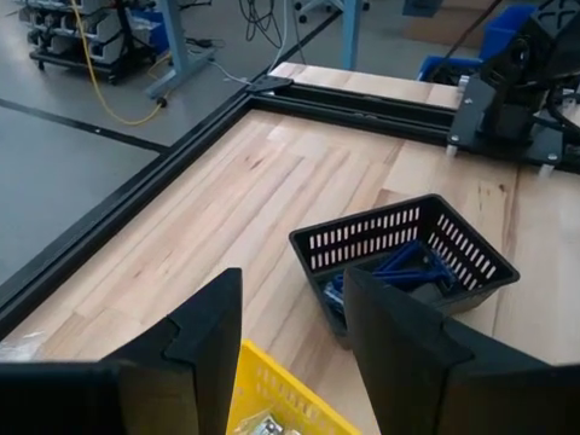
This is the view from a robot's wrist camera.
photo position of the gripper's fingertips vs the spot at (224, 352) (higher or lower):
higher
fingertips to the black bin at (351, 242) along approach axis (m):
0.25
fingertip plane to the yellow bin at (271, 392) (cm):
12
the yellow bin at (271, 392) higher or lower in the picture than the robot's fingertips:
lower
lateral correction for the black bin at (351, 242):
right
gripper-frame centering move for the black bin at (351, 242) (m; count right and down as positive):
(0.08, 0.09)
